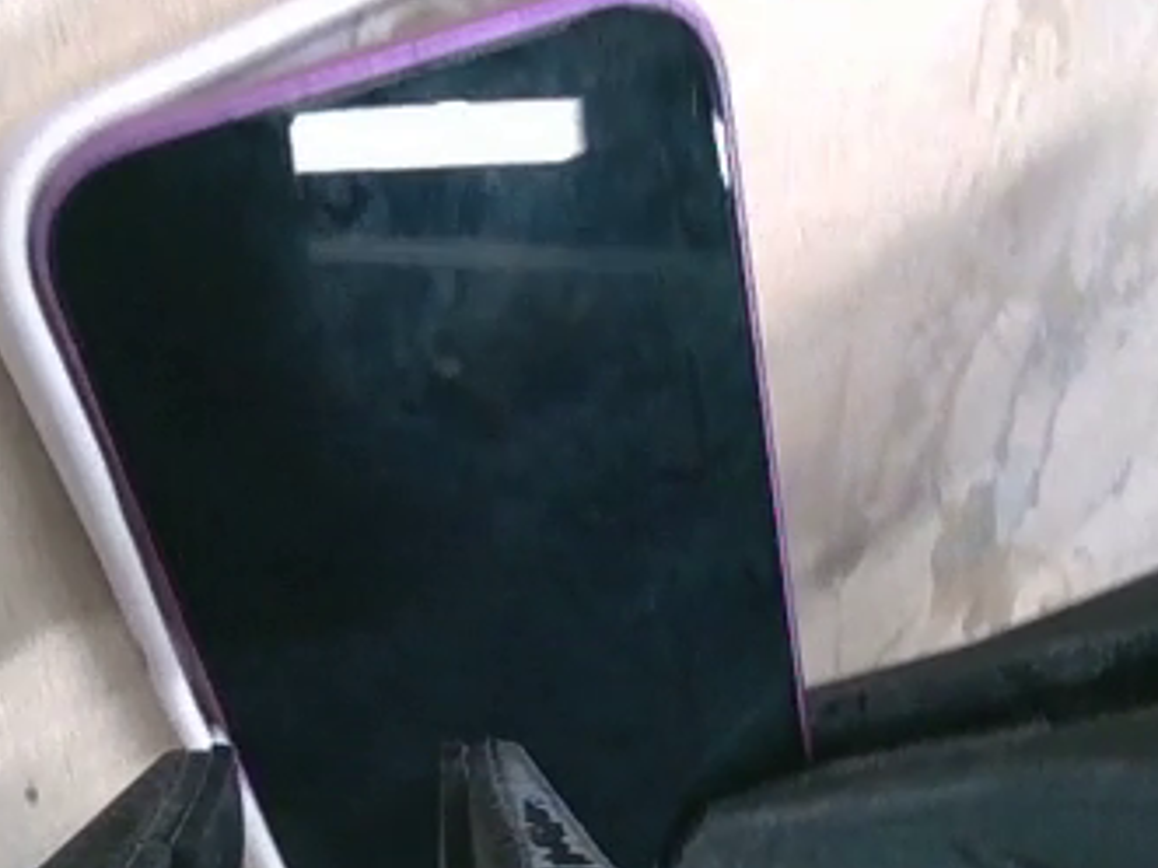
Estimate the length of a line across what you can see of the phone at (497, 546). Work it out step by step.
Actual size ≈ 7.7 cm
Endpoints: (151, 653), (773, 462)
Size in pixels = √((773 - 151)² + (653 - 462)²) = 651 px
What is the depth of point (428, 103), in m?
0.150
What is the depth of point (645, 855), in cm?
20.1
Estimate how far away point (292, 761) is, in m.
0.180
